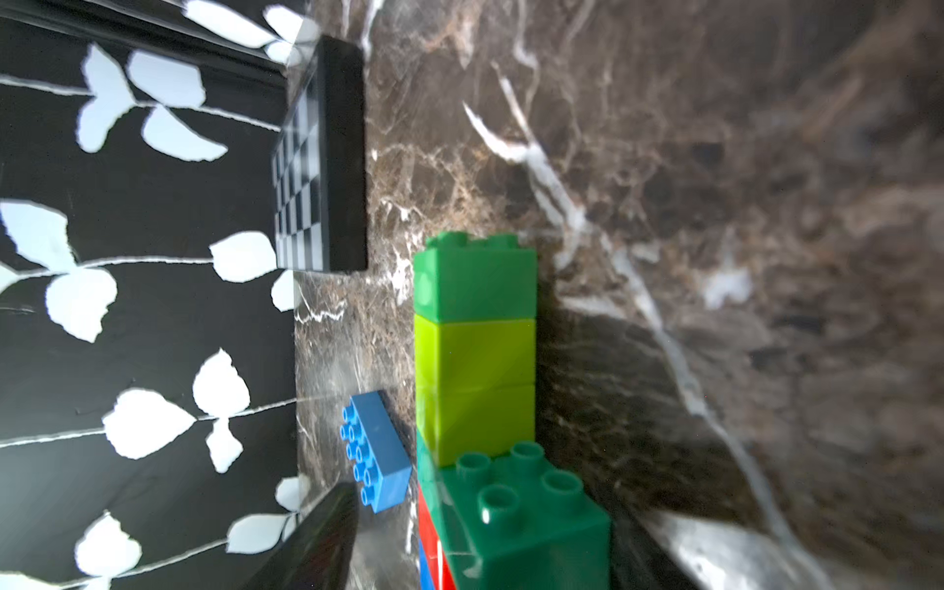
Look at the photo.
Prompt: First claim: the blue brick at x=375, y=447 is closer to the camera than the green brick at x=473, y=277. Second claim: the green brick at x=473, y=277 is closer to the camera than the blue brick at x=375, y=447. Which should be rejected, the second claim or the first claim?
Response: the first claim

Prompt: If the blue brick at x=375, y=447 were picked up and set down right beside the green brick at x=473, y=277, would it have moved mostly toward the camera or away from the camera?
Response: toward the camera

